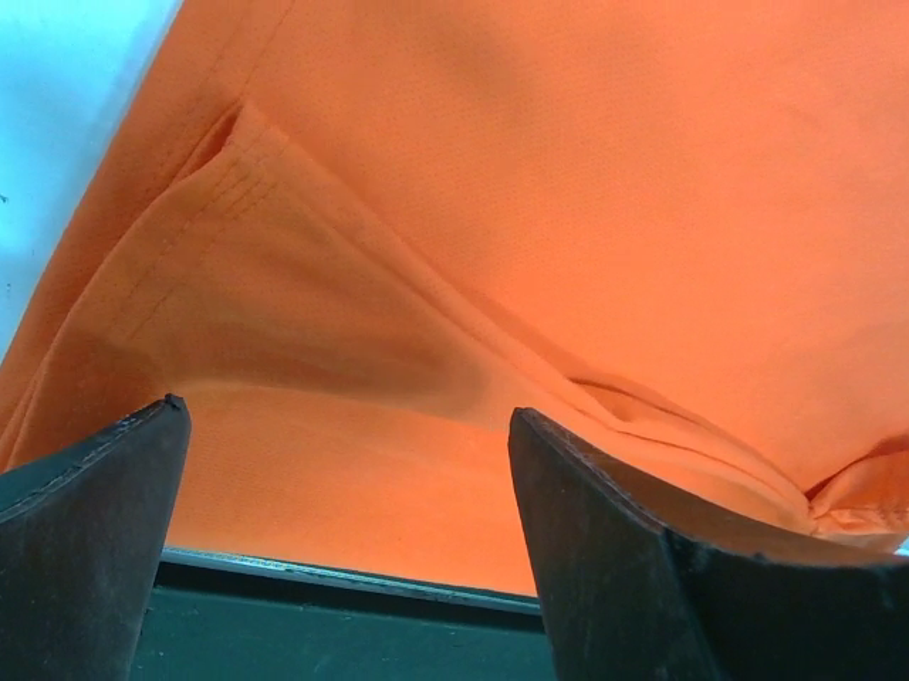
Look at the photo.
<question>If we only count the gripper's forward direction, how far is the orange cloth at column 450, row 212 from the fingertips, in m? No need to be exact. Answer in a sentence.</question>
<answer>Along where the gripper points, the separation between its tips and the orange cloth at column 450, row 212 is 0.05 m.</answer>
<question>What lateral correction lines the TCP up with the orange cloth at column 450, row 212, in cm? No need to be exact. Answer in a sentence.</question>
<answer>The left-right offset of the orange cloth at column 450, row 212 with respect to the end effector is 3 cm to the right.</answer>
